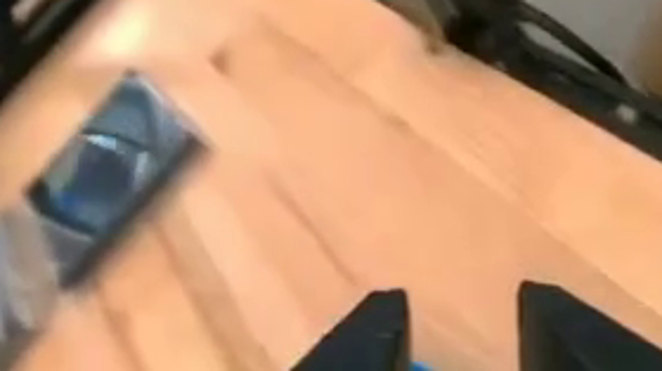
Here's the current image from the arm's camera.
- What's farther from the viewpoint: pixel column 247, row 306 or pixel column 69, row 157? Use a full sentence.
- Of pixel column 247, row 306 and pixel column 69, row 157, the one farther from the camera is pixel column 69, row 157.
- What's farther from the viewpoint: pixel column 379, row 88 or pixel column 492, row 237? Use a full sentence.
- Of pixel column 379, row 88 and pixel column 492, row 237, the one farther from the camera is pixel column 379, row 88.
- What's farther from the viewpoint: pixel column 606, row 1 or pixel column 344, row 88? Use a full sentence.
- Of pixel column 606, row 1 and pixel column 344, row 88, the one farther from the camera is pixel column 606, row 1.
- distance from camera to pixel column 419, row 60? Use a full sentence.
- In this image, the depth of pixel column 419, row 60 is roughly 38.2 cm.
- Pixel column 344, row 88 and pixel column 419, row 60: distance? Use a full sentence.
- Measured point to point, pixel column 344, row 88 and pixel column 419, row 60 are 4.7 cm apart.
- how far away is pixel column 606, row 1 from pixel column 69, row 157
Use a full sentence.
- The straight-line distance between pixel column 69, row 157 and pixel column 606, row 1 is 118.6 cm.
